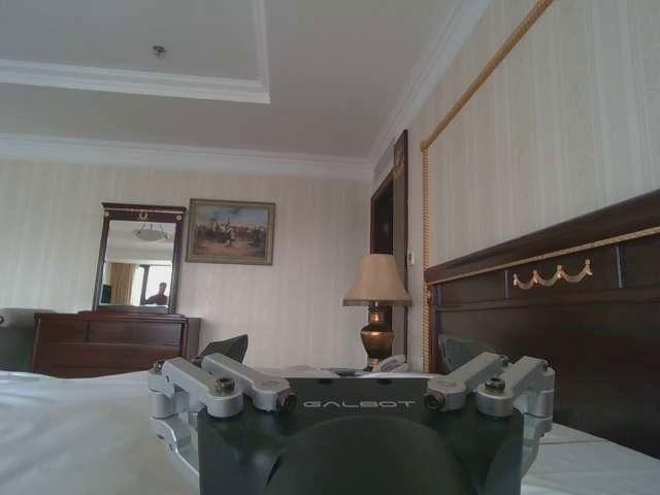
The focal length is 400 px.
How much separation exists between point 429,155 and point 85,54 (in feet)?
7.852

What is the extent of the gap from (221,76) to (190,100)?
12.32 inches

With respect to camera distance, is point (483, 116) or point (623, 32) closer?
point (623, 32)

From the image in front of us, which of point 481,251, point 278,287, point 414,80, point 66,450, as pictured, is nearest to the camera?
point 66,450

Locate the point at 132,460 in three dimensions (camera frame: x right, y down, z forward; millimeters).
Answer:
(-267, 292, 554)

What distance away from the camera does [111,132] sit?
11.811 ft

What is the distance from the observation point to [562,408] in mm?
1088

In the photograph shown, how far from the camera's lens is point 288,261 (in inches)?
151.11

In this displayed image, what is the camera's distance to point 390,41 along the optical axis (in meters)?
2.342

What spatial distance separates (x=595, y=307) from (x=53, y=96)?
11.990 ft

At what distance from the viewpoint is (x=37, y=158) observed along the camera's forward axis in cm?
375.6

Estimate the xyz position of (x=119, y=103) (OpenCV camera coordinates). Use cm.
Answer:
(-159.7, -113.9, 310.6)

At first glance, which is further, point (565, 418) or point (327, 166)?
point (327, 166)

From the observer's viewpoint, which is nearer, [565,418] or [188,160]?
[565,418]

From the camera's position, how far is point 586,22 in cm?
113.2

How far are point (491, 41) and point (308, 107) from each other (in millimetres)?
1659

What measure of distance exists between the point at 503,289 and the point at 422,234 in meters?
1.040

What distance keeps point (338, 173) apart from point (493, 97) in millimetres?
2444

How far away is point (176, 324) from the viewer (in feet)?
10.484

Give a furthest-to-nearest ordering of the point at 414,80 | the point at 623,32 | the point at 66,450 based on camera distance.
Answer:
1. the point at 414,80
2. the point at 623,32
3. the point at 66,450

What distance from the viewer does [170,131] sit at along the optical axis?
3.542 meters

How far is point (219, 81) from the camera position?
2976mm

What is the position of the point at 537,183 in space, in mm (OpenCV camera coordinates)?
(697, -221, 1314)
